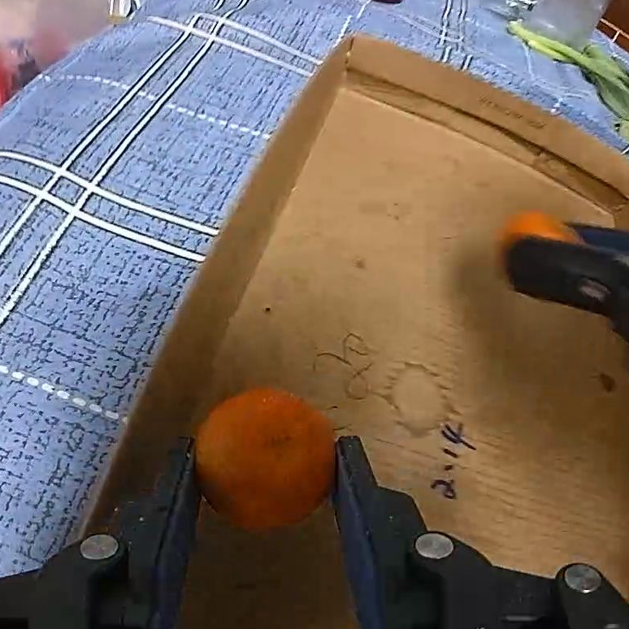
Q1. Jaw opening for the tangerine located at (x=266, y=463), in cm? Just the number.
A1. 3.1

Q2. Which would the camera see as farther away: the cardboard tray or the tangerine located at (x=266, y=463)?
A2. cardboard tray

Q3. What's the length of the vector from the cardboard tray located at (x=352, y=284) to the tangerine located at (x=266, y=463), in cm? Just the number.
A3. 10.5

